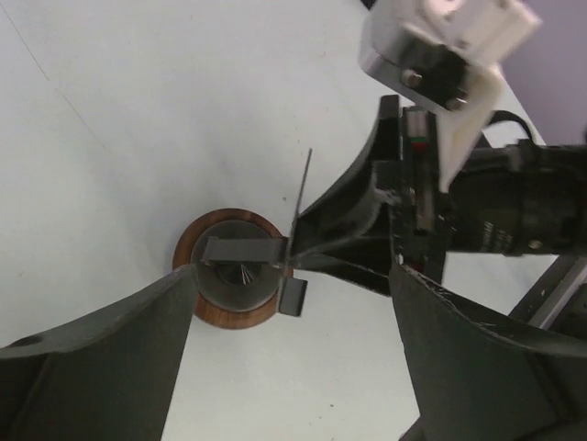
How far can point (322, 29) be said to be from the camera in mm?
454

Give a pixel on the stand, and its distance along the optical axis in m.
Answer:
(229, 314), 0.276 m

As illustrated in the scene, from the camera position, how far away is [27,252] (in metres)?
0.246

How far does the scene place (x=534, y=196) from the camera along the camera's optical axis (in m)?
0.169

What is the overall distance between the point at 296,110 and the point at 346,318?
0.225 m

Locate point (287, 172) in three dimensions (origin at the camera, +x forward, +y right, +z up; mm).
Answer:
(363, -9, 52)

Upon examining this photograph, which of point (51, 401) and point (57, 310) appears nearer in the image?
point (51, 401)

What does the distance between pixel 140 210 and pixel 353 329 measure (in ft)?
0.715

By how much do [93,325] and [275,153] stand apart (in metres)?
0.296

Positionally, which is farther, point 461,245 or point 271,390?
point 271,390

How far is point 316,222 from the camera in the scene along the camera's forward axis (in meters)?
0.248

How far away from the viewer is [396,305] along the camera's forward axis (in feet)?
0.458

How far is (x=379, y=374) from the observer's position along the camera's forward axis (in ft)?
1.108

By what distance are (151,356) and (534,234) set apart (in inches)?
6.93

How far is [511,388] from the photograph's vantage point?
6.5 cm

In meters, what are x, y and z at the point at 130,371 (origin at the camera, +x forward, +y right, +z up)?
(0.091, -0.043, -0.038)

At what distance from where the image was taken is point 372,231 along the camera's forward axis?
0.629ft

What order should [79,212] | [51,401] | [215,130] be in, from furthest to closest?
[215,130] → [79,212] → [51,401]
